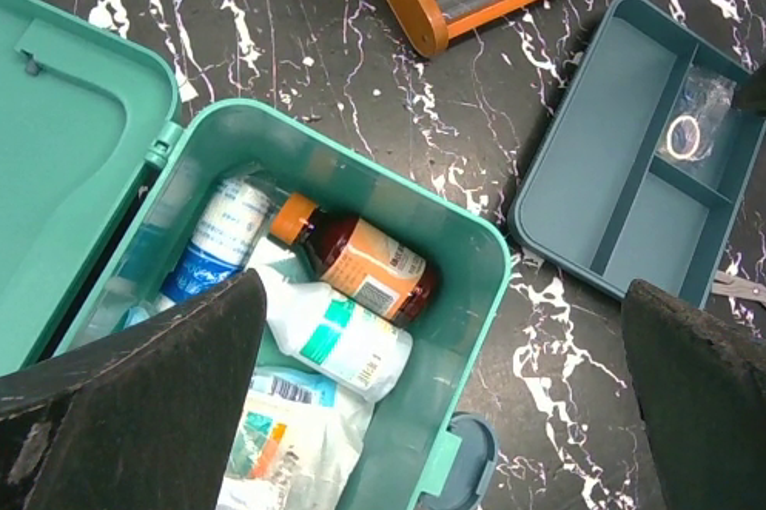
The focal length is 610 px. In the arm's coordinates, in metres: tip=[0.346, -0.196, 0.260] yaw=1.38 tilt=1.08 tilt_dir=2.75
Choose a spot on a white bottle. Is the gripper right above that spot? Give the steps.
White bottle: pixel (319, 325)
Where the gripper would land: (324, 306)
Gap right in the picture ~ -0.002 m
Gap up in the picture ~ -0.011 m
Picture right, in the arm's axes = (cos(yaw), sin(yaw)) = (cos(1.38), sin(1.38)) = (0.190, 0.982)
Picture up, in the arm's axes = (-sin(yaw), cos(yaw)) = (-0.982, 0.190)
Move = gap right * picture right + gap up * picture up = -0.002 * (0.190, 0.982) + (-0.011) * (-0.982, 0.190) = (0.010, -0.004) m
New position = tip + move = (0.346, -0.196) + (0.010, -0.004) = (0.356, -0.200) m
Length of the move = sqrt(0.010**2 + (-0.004)**2) = 0.011 m
Lined up (within 0.02 m)? 0.011 < 0.02, so yes
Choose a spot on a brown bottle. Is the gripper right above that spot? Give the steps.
Brown bottle: pixel (373, 270)
Where the gripper would land: (324, 306)
Gap right in the picture ~ 0.028 m
Gap up in the picture ~ 0.021 m
Picture right, in the arm's axes = (cos(yaw), sin(yaw)) = (cos(1.38), sin(1.38)) = (0.190, 0.982)
Picture up, in the arm's axes = (-sin(yaw), cos(yaw)) = (-0.982, 0.190)
Move = gap right * picture right + gap up * picture up = 0.028 * (0.190, 0.982) + 0.021 * (-0.982, 0.190) = (-0.015, 0.031) m
New position = tip + move = (0.346, -0.196) + (-0.015, 0.031) = (0.331, -0.165) m
Length of the move = sqrt((-0.015)**2 + 0.031**2) = 0.034 m
Lined up (within 0.02 m)? 0.034 >= 0.02, so no
